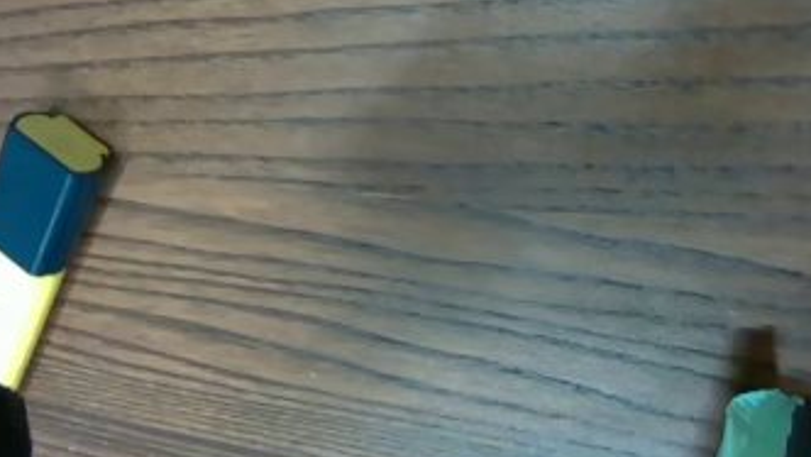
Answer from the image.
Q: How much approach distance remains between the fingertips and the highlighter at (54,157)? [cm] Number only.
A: 9.1
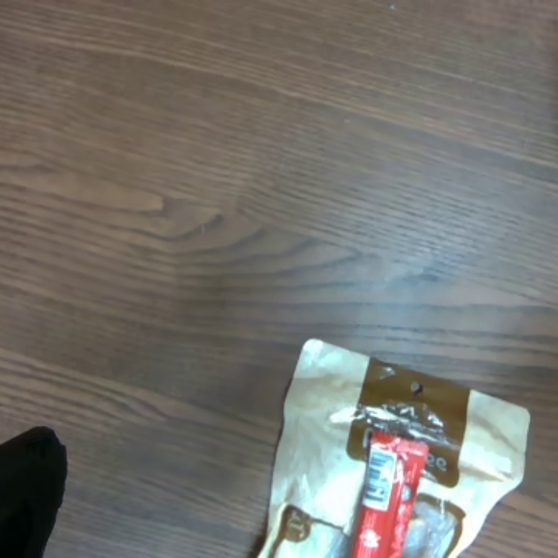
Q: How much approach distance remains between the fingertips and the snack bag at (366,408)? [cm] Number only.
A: 17.5
